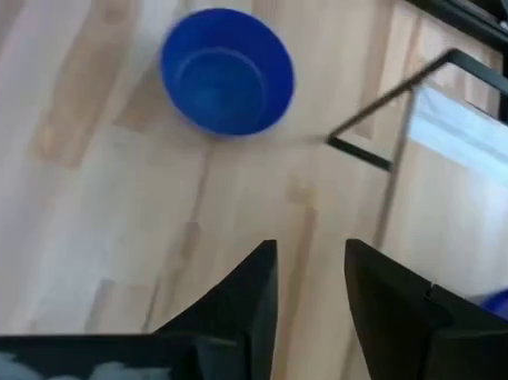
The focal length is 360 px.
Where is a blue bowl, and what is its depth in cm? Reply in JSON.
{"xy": [226, 62], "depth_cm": 36.1}
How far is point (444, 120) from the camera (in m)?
0.255
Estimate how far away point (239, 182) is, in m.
0.350
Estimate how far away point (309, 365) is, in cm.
35.1
